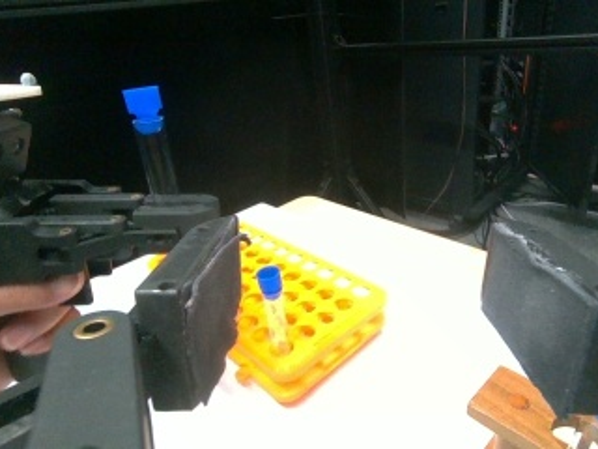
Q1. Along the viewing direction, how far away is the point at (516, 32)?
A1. About 69.2 in.

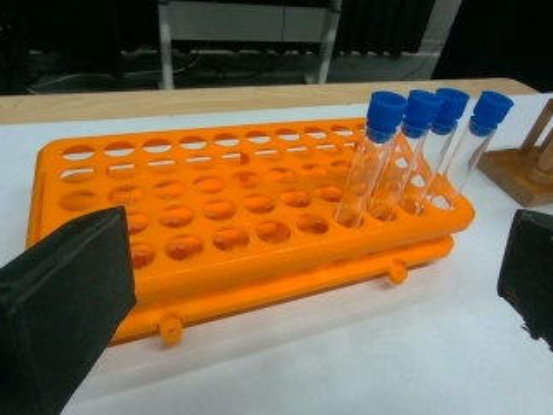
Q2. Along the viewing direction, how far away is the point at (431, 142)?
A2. About 7.7 in.

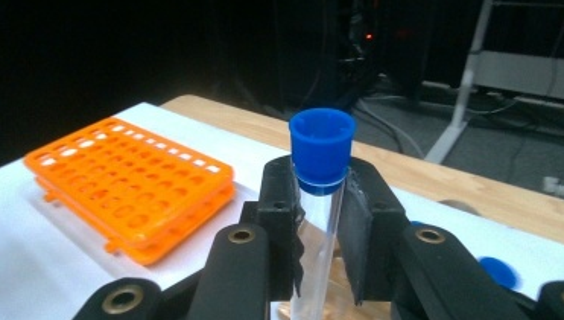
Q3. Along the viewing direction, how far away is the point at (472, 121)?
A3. About 66.8 in.

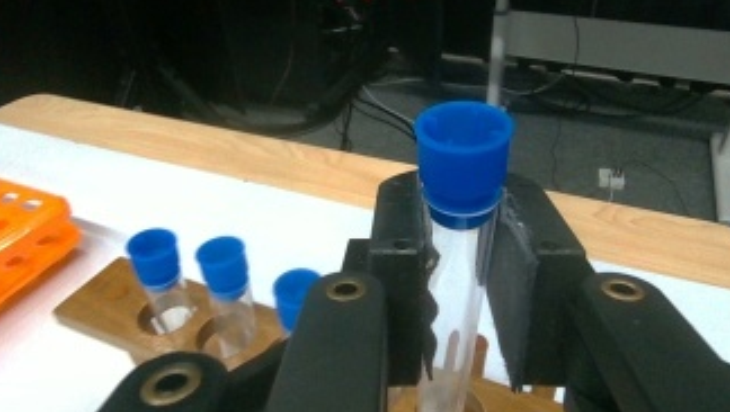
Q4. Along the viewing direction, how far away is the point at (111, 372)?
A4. About 11.4 in.

